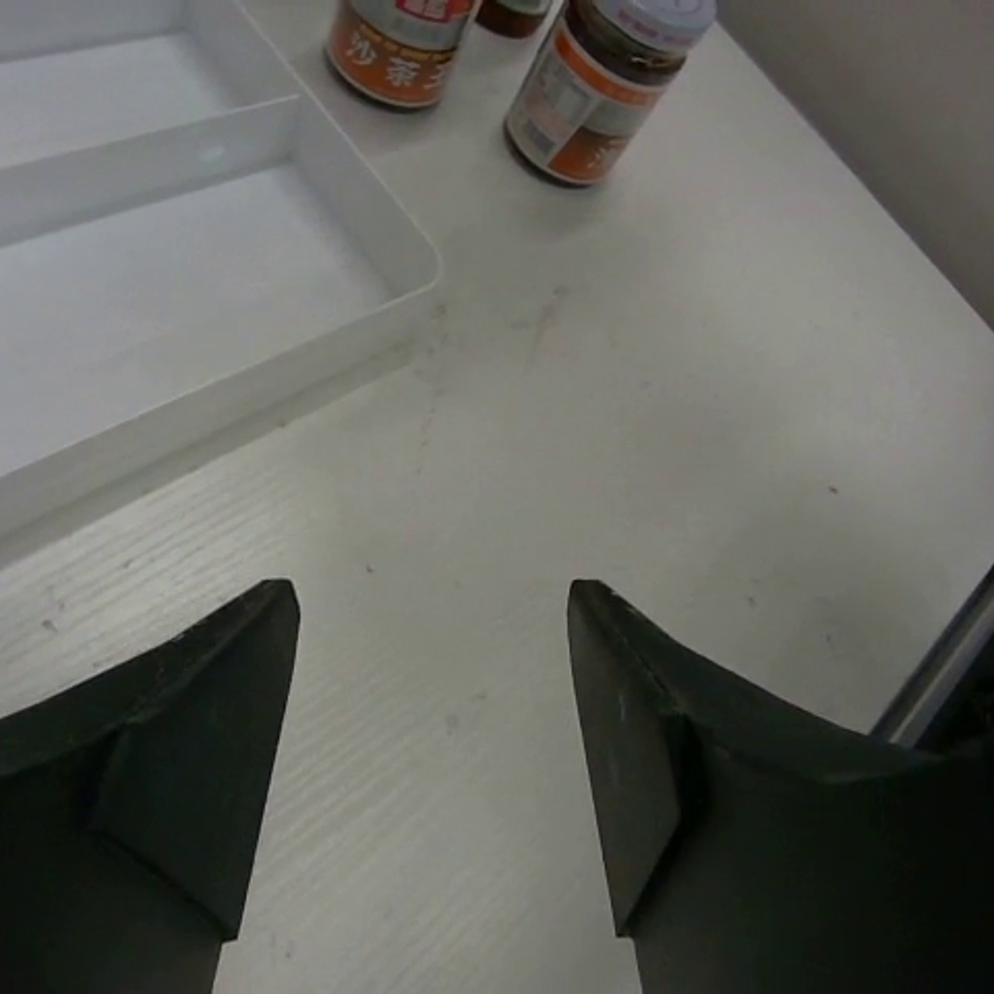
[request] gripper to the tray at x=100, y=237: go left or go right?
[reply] left
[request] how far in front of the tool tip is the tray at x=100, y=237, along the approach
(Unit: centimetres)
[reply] ~18.8 centimetres
